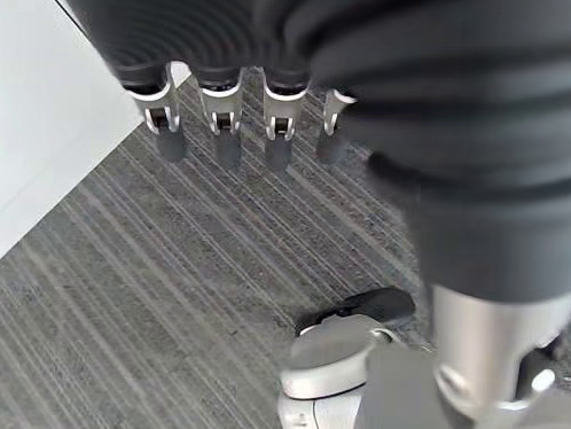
The estimated depth of the surface at (528, 278) from the camera is 0.069 meters.
The surface at (374, 285) appears at a camera distance of 0.586 meters.
From the viewpoint of this photo, the surface at (549, 330) is 0.077 meters away.
The surface at (491, 232) has a depth from the camera of 0.065 meters.
